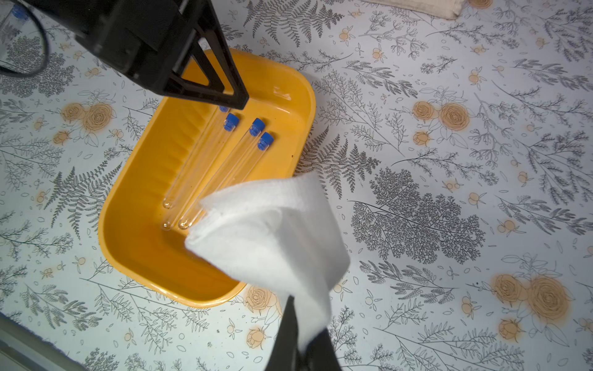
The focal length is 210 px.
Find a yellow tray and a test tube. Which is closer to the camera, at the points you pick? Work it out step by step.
Yellow tray: pixel (145, 251), depth: about 22.3 cm
Test tube: pixel (188, 181), depth: about 27.0 cm
Compare the depths: 22.3 < 27.0
Answer: yellow tray
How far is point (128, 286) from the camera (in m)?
0.248
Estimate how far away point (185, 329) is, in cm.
23.5
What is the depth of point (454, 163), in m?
0.269
